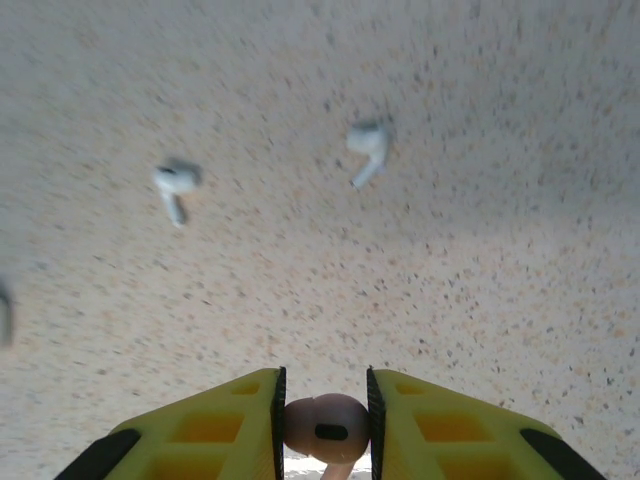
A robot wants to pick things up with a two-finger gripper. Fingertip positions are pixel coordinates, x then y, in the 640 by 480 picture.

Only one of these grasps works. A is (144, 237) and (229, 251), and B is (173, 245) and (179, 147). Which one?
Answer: B

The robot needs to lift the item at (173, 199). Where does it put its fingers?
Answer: [[132, 191], [232, 188]]

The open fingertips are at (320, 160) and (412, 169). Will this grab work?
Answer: No

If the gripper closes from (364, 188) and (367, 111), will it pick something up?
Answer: Yes

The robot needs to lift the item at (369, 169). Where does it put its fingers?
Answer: [[346, 186], [395, 109]]

